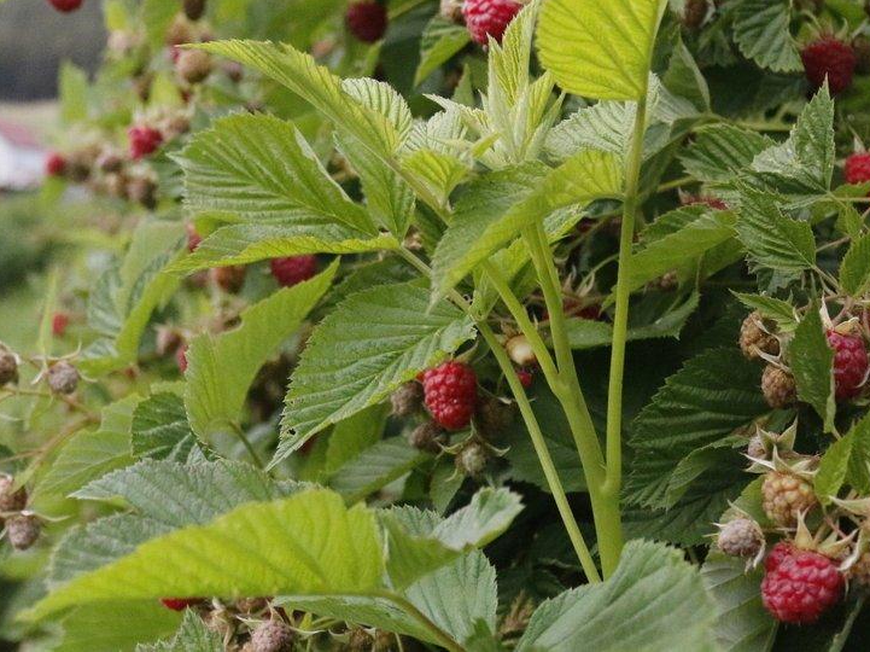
Input: Kindly provide the distance between the point at (596, 446) and the pale green leaf at (245, 557). (Unit: meters) A rough figure will do.
Output: 0.12 m.
Input: Check which of the pale green leaf at (245, 557) and the berry stem at (622, 320) is farther from the camera.
Output: The berry stem.
Input: Which is the far one, the point at (274, 4) or the point at (596, 446)?
Output: The point at (274, 4).
Input: Tell me how far it is between the berry stem at (622, 320) and the point at (274, 4). (Unit: meters) A rough figure will do.
Output: 0.46 m.
Input: Can you tell how far the point at (268, 151) is from the camera? (Unit: meters) A rough figure will do.
Output: 0.49 m.
Input: Looking at this photo, what's the depth of the point at (676, 403)? (Unit: meters) A rough figure will do.
Output: 0.51 m.
Input: distance the point at (268, 151) and the point at (676, 403)
(Unit: meters) A rough figure will do.
Output: 0.15 m.
